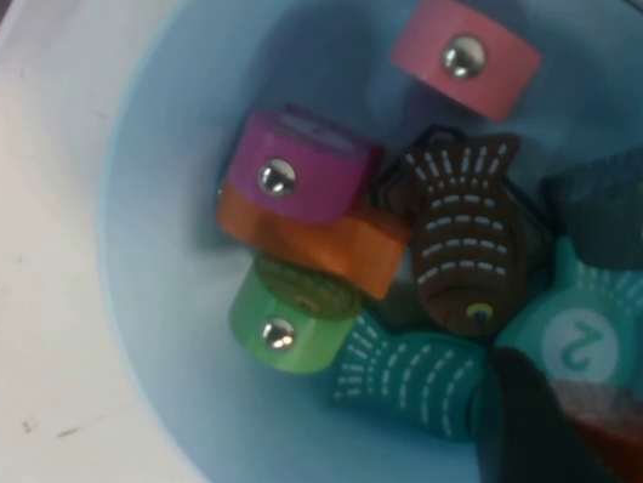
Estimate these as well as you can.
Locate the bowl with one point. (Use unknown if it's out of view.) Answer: (x=163, y=325)
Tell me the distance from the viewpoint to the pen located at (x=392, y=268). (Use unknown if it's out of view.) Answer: unknown
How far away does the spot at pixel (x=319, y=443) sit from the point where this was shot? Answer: around 15.9 cm
